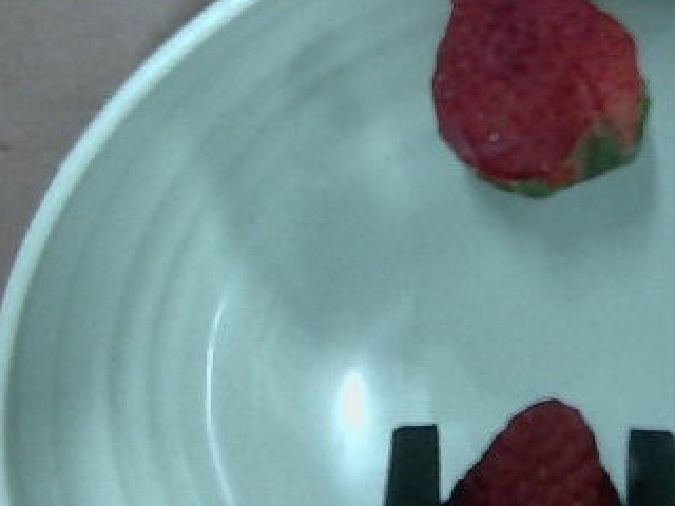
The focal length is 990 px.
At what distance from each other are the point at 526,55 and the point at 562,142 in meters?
0.013

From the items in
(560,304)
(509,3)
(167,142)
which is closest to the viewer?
(509,3)

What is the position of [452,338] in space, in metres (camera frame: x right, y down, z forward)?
(0.021, 0.015, 0.177)

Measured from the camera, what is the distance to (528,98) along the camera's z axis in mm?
130

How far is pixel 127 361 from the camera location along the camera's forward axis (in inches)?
6.80

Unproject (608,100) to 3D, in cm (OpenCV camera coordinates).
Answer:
(3.7, -2.1, 12.9)

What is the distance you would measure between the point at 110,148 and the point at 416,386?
7.0 centimetres

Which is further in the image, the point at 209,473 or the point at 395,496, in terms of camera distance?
the point at 209,473

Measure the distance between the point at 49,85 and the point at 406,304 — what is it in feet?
0.231

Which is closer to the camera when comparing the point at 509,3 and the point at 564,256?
the point at 509,3

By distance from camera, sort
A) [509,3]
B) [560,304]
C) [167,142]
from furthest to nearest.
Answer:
[560,304]
[167,142]
[509,3]

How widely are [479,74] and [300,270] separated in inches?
2.14

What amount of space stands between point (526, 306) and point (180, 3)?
78 millimetres

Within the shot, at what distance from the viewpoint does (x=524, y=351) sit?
17.7cm

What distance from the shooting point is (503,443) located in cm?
14.5

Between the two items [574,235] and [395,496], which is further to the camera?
[574,235]

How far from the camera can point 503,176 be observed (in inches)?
5.40

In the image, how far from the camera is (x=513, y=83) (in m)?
0.130

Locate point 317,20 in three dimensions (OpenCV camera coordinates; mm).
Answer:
(-3, -34, 144)

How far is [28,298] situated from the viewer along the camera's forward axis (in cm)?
15.5

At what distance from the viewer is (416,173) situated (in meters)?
0.164

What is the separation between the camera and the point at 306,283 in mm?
173

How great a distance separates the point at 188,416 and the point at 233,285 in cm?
2.6
